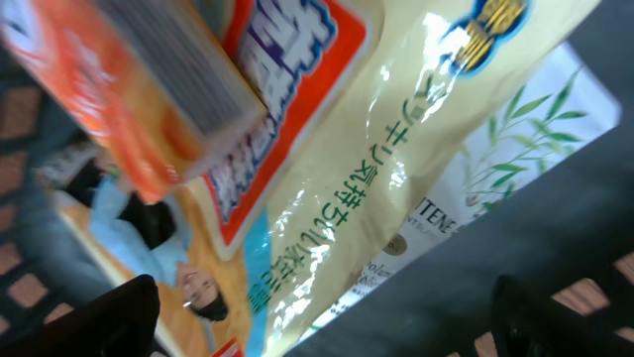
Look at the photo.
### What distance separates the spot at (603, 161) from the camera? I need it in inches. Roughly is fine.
6

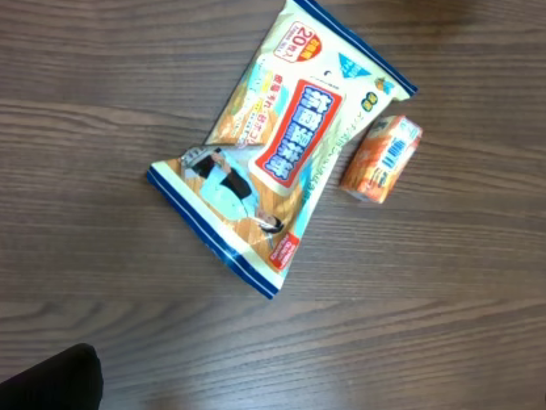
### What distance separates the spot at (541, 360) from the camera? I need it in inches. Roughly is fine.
17

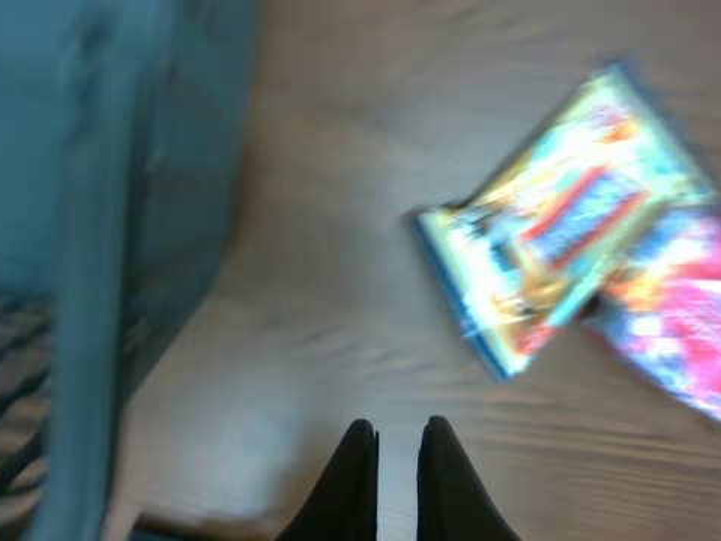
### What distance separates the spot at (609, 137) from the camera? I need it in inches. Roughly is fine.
14

